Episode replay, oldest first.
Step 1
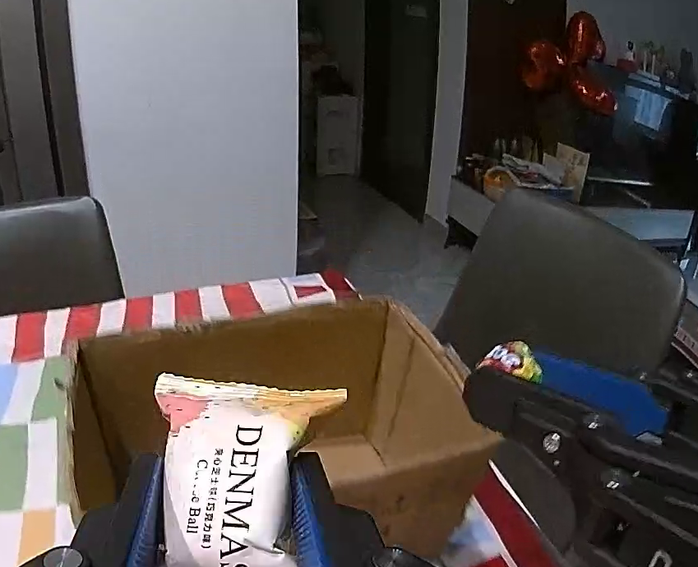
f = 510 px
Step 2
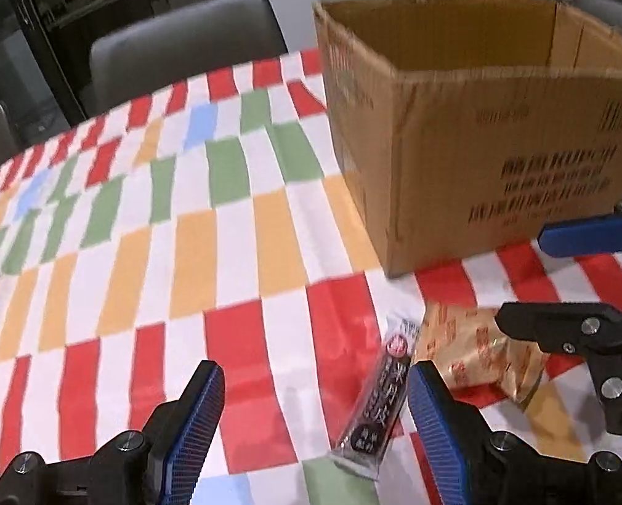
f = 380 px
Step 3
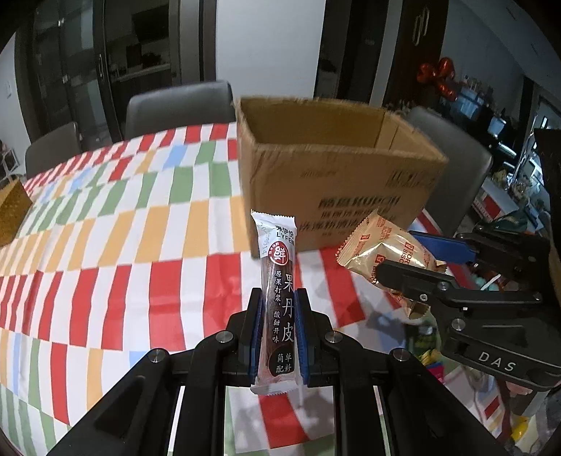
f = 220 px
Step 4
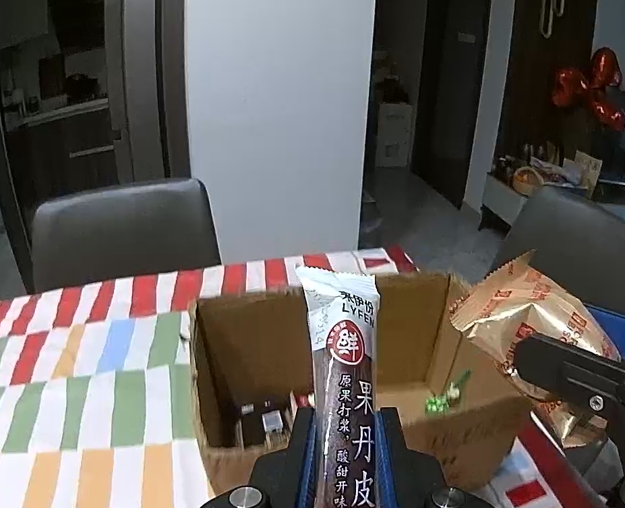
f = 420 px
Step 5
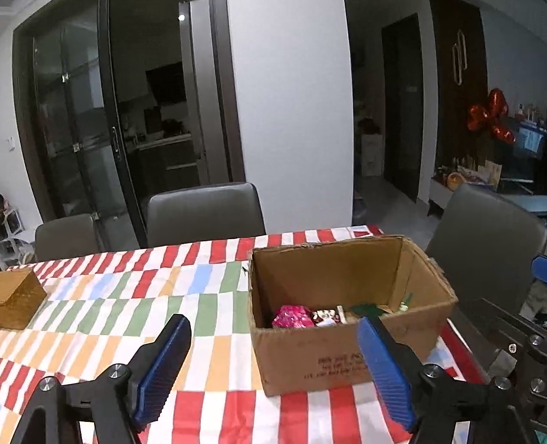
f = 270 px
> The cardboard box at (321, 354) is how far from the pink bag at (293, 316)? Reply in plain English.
approx 99 millimetres
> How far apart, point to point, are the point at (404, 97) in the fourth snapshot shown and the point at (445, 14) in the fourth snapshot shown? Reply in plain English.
The distance is about 855 millimetres.
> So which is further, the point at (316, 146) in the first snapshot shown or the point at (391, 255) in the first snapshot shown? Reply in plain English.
The point at (316, 146) in the first snapshot shown, by depth.
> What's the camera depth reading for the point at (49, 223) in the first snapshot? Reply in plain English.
Approximately 658 millimetres.
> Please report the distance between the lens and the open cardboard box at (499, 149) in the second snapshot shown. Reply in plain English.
The depth is 174 millimetres.
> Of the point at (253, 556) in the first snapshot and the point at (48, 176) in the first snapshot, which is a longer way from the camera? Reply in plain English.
The farther one is the point at (48, 176) in the first snapshot.
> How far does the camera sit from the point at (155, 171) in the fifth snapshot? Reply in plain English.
Maybe 3289 millimetres.
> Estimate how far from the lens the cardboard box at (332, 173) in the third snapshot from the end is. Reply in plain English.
It's roughly 186 millimetres from the lens.
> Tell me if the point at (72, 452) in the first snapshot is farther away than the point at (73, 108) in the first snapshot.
No
